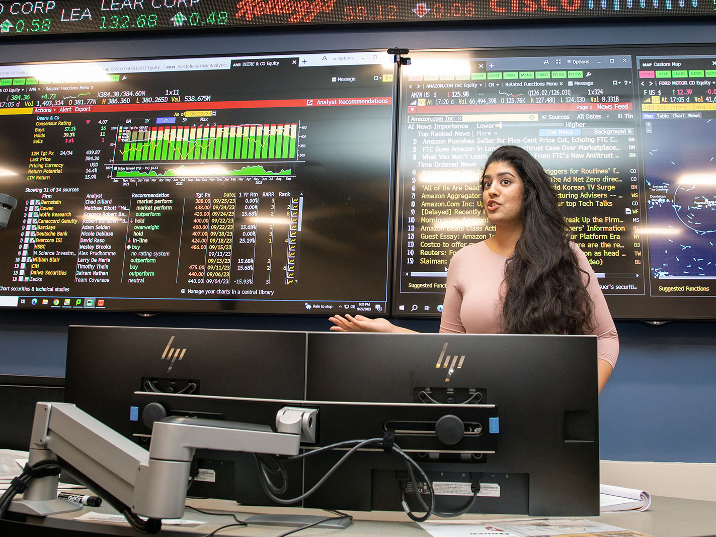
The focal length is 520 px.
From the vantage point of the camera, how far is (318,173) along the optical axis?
2.22m

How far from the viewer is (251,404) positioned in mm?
837

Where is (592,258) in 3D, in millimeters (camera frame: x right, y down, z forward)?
(908, -39, 2052)

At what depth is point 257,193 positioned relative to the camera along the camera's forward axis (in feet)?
7.33

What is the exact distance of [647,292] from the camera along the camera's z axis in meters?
2.02

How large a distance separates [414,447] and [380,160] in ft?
5.15

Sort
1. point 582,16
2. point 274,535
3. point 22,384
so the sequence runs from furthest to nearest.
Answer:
point 582,16, point 22,384, point 274,535

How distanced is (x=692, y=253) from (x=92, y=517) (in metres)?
2.13

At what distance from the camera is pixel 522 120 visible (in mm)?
2200

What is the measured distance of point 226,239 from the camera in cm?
220

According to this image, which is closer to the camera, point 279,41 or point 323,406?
point 323,406

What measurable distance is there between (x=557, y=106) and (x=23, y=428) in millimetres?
2410

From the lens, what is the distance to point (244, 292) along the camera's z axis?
215 cm

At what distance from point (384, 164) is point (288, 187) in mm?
419

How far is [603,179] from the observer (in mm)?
2113

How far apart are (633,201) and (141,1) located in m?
2.47

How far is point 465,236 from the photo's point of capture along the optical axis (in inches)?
83.7

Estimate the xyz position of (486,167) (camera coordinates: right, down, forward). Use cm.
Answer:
(44, -35, 182)

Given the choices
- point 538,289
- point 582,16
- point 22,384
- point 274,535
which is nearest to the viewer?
point 274,535

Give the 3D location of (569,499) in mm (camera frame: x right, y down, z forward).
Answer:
(332, 363, 834)

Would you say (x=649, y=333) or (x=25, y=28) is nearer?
(x=649, y=333)

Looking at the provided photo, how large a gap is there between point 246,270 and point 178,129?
2.41 feet
